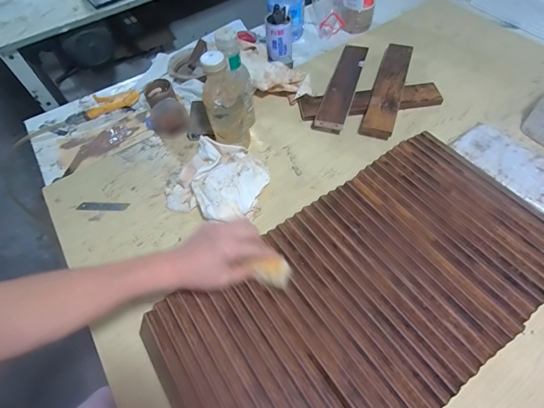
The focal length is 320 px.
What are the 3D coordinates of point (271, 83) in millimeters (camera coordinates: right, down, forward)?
(-2, -269, 711)

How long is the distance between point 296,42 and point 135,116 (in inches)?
19.20

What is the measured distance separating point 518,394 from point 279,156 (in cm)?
52.7

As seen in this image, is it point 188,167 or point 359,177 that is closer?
point 359,177

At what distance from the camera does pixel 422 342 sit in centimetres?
41.2

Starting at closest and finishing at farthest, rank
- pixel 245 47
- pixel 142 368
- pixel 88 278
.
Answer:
1. pixel 88 278
2. pixel 142 368
3. pixel 245 47

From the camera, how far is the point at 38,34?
96.1 cm

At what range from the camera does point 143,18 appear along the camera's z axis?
1.206 metres

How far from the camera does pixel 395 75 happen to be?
0.733 metres

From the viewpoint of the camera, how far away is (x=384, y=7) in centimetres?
97.4

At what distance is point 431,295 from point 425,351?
0.244 feet

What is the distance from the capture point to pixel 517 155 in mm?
554

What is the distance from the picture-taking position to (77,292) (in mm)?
343

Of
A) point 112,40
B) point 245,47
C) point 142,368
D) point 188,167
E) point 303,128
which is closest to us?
point 142,368

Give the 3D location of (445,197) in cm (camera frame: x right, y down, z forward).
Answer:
(28.5, -1.1, 52.5)

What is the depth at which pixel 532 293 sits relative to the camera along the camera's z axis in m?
0.440

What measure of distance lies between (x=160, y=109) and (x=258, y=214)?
35.2cm

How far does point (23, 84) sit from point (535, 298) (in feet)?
4.801

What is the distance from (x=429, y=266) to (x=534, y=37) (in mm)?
809

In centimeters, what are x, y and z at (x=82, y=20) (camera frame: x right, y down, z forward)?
(-60.3, -58.2, 101.3)

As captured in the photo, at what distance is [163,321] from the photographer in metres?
0.441

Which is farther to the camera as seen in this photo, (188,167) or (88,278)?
(188,167)

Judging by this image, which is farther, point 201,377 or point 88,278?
point 201,377
